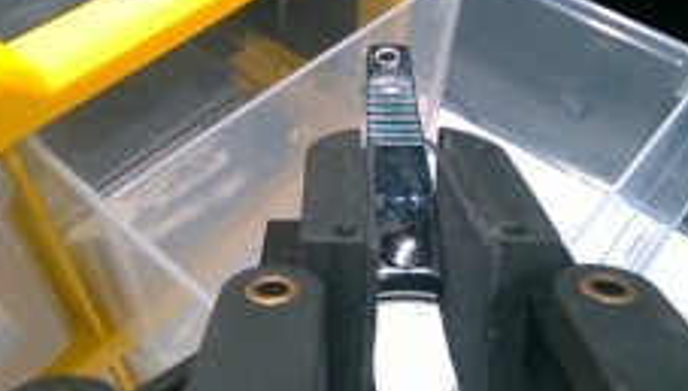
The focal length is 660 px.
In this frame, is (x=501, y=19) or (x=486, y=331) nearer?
(x=486, y=331)

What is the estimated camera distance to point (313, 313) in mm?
69

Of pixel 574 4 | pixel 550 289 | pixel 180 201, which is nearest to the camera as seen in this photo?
pixel 550 289

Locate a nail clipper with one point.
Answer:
(392, 183)

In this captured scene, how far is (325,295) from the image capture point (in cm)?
7.3

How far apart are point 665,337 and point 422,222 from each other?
0.125 feet

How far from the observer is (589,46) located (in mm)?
171

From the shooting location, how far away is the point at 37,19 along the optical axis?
0.439 ft

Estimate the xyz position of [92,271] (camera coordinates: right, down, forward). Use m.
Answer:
(-0.061, 0.018, 0.159)

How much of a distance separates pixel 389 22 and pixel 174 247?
7.8 centimetres

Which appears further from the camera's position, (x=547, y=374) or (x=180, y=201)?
(x=180, y=201)

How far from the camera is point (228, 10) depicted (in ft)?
0.49

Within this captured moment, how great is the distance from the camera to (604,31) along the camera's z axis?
6.52 inches

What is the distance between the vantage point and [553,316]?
0.07m

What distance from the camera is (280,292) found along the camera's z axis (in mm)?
74

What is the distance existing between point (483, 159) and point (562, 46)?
3.77 inches

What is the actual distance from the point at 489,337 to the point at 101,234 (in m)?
0.08

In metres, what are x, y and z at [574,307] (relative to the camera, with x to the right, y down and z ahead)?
(0.024, 0.011, 0.069)
